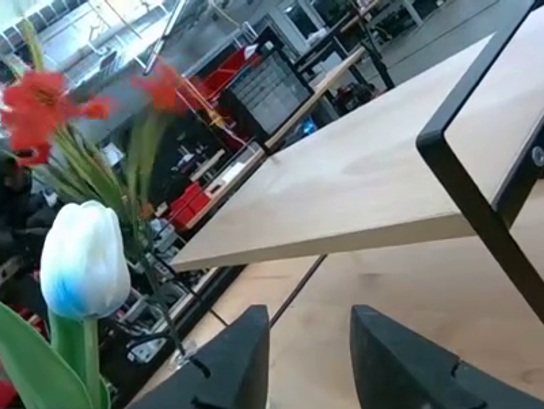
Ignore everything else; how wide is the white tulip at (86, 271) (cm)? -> 3.0 cm
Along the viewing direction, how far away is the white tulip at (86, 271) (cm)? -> 16.2 cm
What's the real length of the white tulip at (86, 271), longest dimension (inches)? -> 1.8 in
